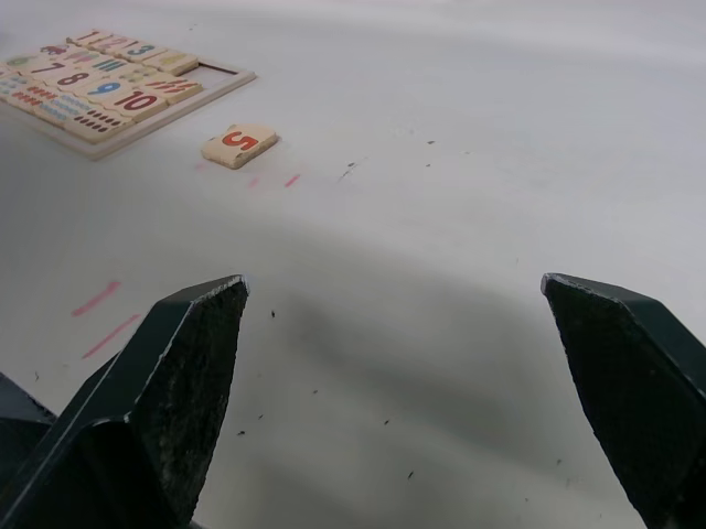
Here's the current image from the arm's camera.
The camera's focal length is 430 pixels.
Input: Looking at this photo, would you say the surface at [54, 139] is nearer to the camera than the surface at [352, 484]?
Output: No
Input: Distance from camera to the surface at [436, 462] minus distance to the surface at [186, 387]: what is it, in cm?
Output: 4.1
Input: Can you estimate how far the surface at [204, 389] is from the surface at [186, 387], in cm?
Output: 0.7
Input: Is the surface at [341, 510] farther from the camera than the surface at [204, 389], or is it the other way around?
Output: surface at [341, 510]
